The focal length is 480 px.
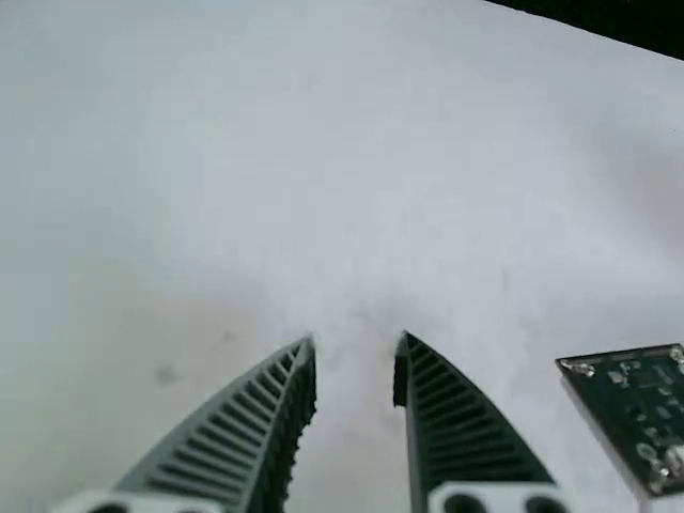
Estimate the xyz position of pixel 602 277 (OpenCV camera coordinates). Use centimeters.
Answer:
(14.3, 1.2, 26.7)

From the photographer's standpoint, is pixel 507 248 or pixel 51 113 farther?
pixel 51 113

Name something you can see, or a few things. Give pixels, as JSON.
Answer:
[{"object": "small circuit board", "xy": [631, 401]}]

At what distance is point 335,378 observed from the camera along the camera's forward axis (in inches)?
9.22

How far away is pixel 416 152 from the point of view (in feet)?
1.030

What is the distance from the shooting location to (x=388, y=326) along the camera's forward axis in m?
0.249

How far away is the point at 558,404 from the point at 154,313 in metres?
0.204

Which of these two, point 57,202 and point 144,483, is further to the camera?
point 57,202

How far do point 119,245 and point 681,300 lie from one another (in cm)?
30.9

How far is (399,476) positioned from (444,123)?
224 millimetres

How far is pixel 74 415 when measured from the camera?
22.2 cm

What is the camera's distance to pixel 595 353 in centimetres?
24.1

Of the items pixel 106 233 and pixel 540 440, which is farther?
pixel 106 233

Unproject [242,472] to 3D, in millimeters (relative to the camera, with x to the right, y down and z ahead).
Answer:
(-17, 37, 83)

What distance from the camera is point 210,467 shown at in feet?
0.276

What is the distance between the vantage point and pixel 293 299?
0.256 meters

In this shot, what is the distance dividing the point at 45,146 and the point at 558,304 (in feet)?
1.060

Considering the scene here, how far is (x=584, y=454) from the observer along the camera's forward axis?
0.717ft
